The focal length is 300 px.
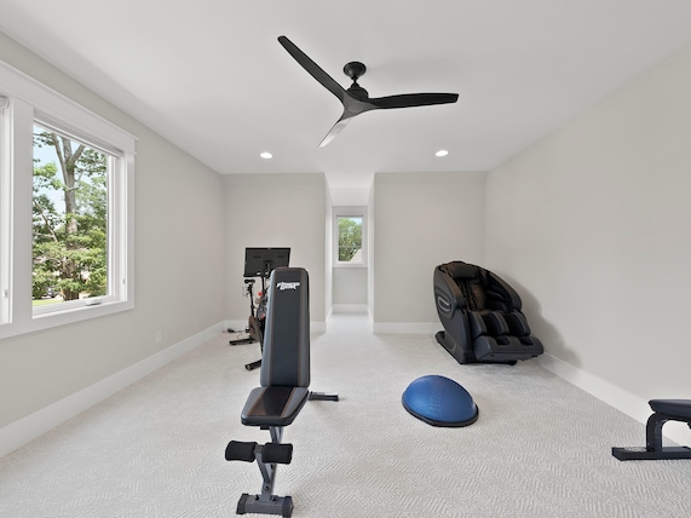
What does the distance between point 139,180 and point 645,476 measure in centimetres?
429

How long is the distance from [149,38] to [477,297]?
395cm

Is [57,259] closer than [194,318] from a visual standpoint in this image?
Yes

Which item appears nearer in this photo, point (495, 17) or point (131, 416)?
point (495, 17)

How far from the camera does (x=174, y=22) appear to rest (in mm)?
1641

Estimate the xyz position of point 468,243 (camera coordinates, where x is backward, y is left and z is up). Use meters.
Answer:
(-4.67, -1.93, 0.24)

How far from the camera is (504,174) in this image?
13.4 ft

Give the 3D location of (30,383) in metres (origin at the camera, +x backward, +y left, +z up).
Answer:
(-1.86, 2.01, -0.79)

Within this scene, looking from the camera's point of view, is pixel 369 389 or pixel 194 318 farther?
pixel 194 318

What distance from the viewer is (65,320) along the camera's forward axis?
2089 millimetres

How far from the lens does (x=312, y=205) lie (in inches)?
188

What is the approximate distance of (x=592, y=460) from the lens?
1.73 m

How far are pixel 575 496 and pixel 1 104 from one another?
3.80m

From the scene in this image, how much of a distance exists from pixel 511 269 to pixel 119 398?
14.5 ft

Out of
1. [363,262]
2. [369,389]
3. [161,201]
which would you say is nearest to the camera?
[369,389]

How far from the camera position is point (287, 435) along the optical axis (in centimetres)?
194

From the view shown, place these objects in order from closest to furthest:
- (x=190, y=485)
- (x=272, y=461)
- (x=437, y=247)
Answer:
(x=272, y=461)
(x=190, y=485)
(x=437, y=247)

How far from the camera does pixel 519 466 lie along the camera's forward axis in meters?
1.67

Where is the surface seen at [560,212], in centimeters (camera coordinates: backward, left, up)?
(-298, -214, 47)

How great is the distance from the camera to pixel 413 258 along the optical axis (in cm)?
471

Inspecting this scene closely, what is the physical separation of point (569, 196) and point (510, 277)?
136 centimetres

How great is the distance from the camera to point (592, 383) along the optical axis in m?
2.58

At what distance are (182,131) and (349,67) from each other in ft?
6.76
